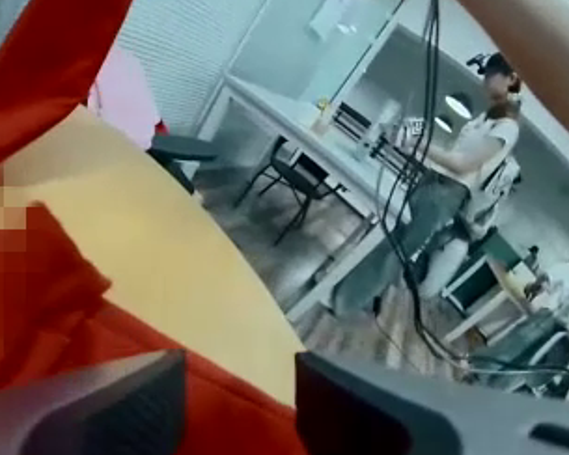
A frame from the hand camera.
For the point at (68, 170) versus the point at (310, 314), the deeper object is the point at (310, 314).
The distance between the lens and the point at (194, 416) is 5.4 in.
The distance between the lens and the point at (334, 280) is 47.1 in.
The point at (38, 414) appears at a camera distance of 1.7 in.
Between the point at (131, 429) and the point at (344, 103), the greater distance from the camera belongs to the point at (344, 103).
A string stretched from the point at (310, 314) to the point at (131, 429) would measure 60.6 in.
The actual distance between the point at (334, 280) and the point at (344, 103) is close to 106.4 in.
